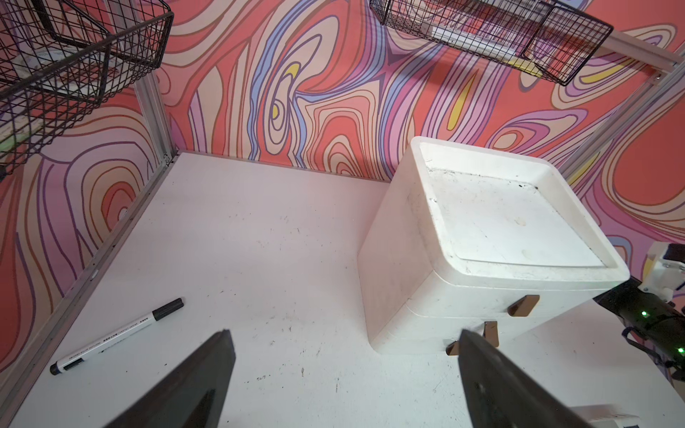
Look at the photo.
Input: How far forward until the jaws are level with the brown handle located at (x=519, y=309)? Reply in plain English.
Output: Depth-wise, along the approach, the brown handle located at (x=519, y=309) lies in front of the fingers by 14.8 cm.
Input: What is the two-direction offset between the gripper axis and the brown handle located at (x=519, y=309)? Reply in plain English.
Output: In the gripper frame, pointing the fingers straight at the brown handle located at (x=519, y=309) calls for a shift of 21.5 cm right and 14.7 cm down.
